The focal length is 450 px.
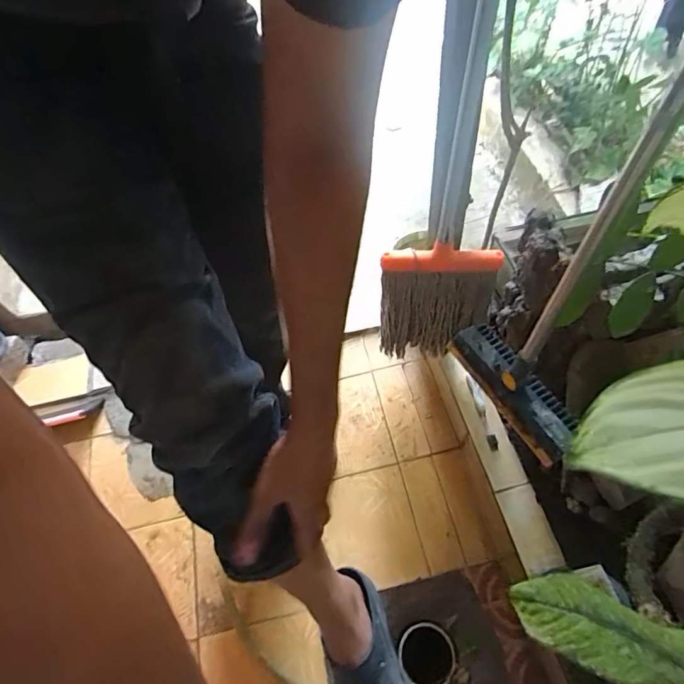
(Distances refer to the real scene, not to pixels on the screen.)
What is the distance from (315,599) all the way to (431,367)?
694 millimetres

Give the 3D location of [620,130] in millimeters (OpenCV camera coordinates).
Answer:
(821, -622, 1323)

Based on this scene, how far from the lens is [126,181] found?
0.374m

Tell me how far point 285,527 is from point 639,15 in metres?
1.577

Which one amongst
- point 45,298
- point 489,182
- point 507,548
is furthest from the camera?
point 489,182

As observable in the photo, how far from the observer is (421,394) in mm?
1142

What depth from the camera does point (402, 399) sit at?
1140 millimetres

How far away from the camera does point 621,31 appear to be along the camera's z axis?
4.152ft

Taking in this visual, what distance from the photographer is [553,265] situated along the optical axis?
740 mm

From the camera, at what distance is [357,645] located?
0.595 metres

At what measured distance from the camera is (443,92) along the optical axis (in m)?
0.626

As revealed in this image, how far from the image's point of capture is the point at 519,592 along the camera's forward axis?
0.510 meters

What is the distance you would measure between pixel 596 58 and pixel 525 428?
1.343 m

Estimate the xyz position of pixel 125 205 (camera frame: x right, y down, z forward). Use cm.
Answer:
(-18.2, -11.4, 37.7)

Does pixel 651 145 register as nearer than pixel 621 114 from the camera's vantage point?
Yes

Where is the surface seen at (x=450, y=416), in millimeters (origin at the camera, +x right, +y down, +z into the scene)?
(264, 181, 1097)

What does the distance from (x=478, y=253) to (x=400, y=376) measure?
1.573 feet

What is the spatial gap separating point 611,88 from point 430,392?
1074mm

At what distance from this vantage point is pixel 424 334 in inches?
37.09

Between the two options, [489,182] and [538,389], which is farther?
[489,182]

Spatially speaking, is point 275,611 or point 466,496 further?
point 466,496

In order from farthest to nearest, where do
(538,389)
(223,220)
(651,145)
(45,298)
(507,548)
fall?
(507,548)
(538,389)
(223,220)
(45,298)
(651,145)

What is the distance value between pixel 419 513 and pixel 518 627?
0.275 meters
